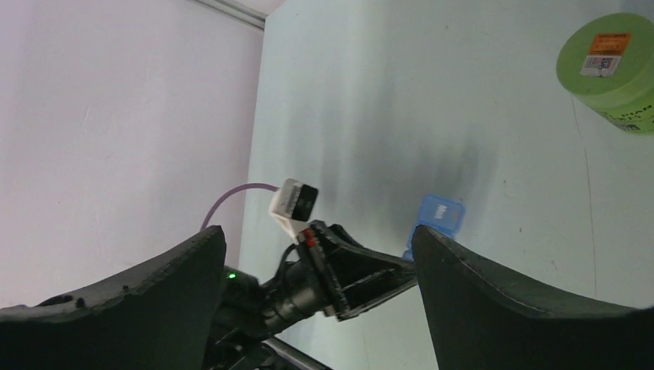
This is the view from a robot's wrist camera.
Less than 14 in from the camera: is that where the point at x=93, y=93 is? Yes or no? No.
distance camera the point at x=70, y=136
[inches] That's 26.8 in.
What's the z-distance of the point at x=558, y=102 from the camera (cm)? 33.1 cm from the camera.
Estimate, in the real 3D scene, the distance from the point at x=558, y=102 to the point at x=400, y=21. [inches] Straight line: 10.3 in.
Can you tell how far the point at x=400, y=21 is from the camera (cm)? About 51.3 cm from the camera.
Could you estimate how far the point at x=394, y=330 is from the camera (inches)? I'd say 17.3 in.
